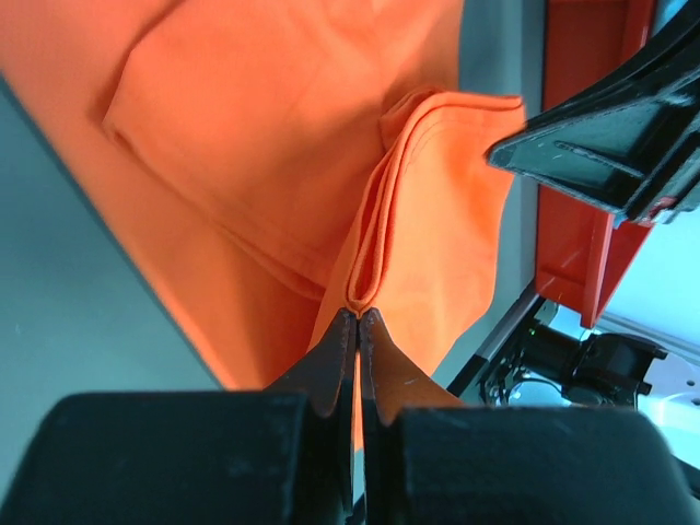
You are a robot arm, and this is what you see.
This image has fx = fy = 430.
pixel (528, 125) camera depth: 23.7 centimeters.
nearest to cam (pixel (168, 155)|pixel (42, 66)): Pixel (42, 66).
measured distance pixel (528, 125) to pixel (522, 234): 24.2 centimeters.
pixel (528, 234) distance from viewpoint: 47.3 centimeters.
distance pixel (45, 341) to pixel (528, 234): 44.5 centimeters.
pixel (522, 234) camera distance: 45.9 centimeters.
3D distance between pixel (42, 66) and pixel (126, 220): 5.4 centimeters.
